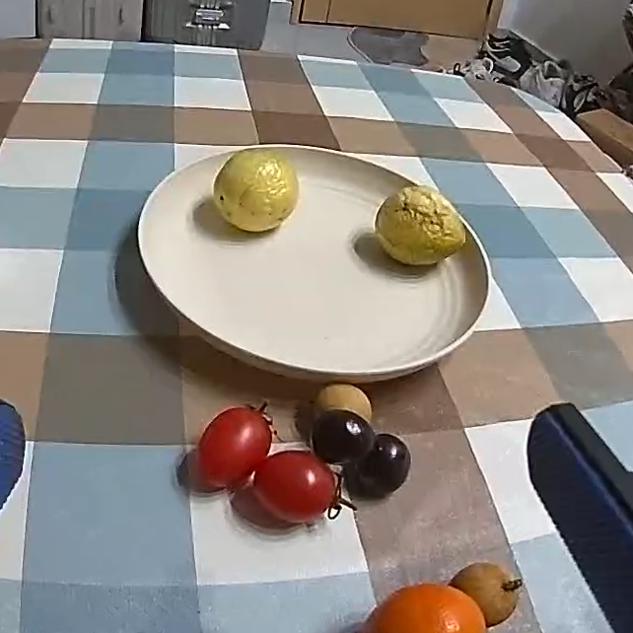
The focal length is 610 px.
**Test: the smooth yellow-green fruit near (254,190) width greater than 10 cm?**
no

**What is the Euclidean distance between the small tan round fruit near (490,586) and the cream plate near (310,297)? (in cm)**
My estimate is 18.4 cm.

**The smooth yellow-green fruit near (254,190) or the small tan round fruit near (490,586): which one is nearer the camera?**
The small tan round fruit, it seems.

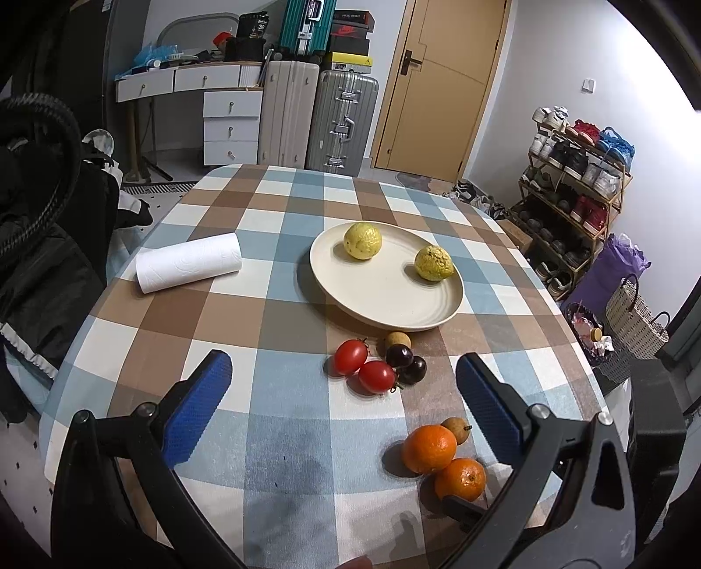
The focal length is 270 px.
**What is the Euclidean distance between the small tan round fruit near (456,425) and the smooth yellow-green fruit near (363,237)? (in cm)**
My estimate is 23.9 cm.

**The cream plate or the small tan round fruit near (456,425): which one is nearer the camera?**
The small tan round fruit, it seems.

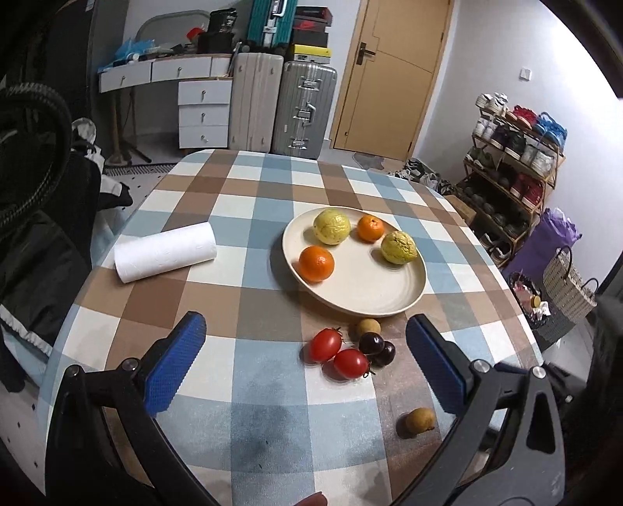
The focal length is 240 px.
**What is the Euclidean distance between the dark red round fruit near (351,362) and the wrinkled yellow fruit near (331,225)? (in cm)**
My estimate is 17.7 cm.

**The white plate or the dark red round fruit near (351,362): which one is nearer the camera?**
The dark red round fruit, it seems.

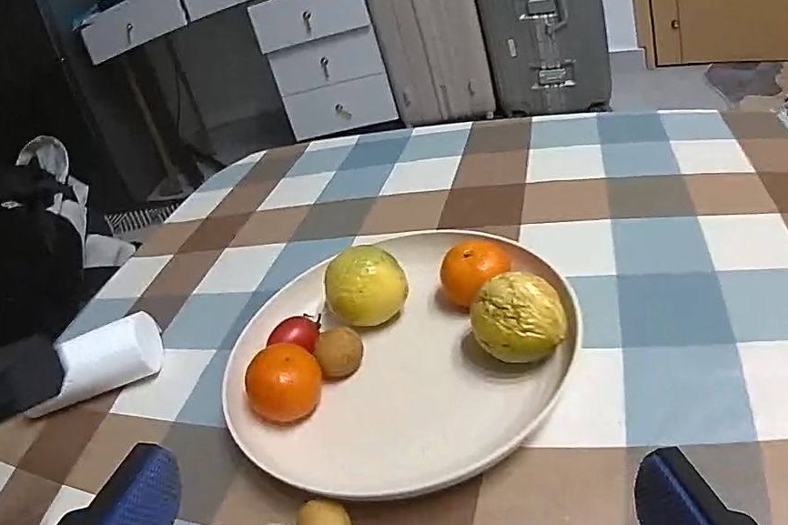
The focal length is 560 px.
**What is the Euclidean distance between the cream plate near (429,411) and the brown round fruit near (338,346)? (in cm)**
My estimate is 6.3 cm.

